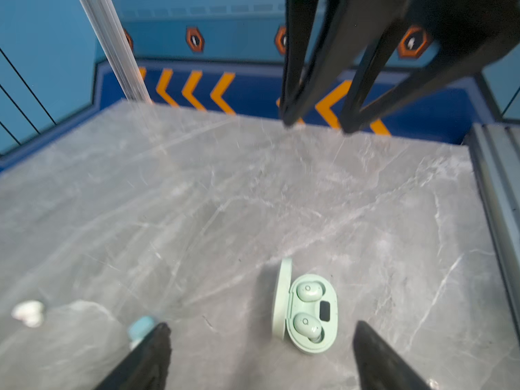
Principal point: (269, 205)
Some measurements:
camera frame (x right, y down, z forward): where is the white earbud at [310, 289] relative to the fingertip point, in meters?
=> (0.042, 0.018, 0.103)
